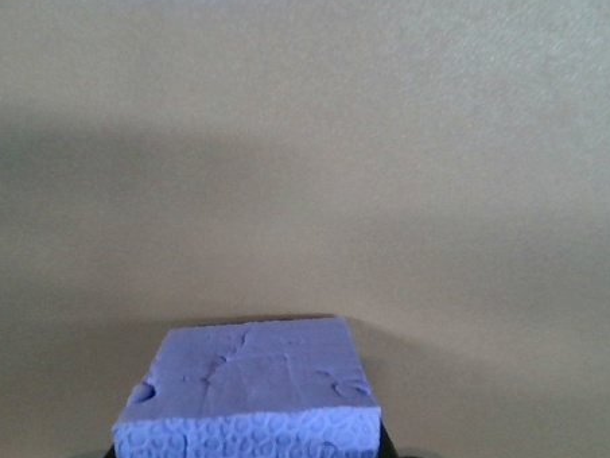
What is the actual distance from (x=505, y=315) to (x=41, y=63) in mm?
173

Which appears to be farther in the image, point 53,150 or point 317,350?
point 53,150

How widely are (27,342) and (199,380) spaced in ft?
0.30

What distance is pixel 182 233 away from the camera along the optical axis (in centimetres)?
17.2

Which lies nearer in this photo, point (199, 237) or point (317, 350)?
point (317, 350)

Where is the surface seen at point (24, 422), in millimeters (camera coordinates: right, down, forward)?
(-103, 71, 189)

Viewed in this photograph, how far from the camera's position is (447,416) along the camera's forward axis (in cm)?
18.9

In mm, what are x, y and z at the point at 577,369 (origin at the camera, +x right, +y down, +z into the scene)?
(96, 50, 184)

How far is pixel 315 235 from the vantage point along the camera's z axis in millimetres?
172

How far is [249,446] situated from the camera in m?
0.11

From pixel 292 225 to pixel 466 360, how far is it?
7.8 centimetres

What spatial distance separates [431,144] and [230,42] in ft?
0.23

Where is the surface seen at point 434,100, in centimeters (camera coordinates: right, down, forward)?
(4.0, -4.0, 16.2)

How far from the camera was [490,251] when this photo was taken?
174 mm

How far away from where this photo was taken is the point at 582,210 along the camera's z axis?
17.1cm

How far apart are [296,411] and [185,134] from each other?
0.311ft

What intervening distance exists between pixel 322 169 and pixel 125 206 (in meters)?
0.07

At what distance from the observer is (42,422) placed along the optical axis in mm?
188

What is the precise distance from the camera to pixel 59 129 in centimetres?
16.4

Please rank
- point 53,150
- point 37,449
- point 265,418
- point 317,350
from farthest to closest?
point 37,449 > point 53,150 > point 317,350 > point 265,418

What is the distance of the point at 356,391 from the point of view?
120 mm

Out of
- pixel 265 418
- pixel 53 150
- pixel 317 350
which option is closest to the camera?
pixel 265 418
